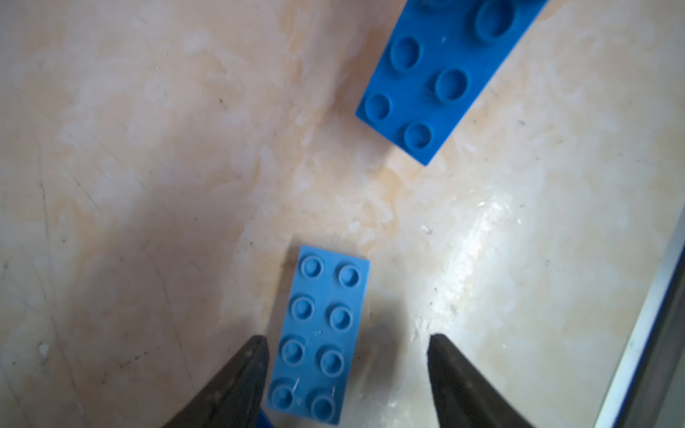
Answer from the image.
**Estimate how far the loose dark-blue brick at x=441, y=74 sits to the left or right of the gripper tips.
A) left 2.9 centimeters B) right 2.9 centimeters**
B)

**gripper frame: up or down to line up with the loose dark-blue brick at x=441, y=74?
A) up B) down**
A)

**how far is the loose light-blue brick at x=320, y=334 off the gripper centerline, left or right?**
left 1.1 centimeters

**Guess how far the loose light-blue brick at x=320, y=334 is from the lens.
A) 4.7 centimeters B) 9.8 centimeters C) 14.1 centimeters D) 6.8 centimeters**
B)

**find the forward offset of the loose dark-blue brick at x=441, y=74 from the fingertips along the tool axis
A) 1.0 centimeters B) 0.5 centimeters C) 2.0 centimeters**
C)

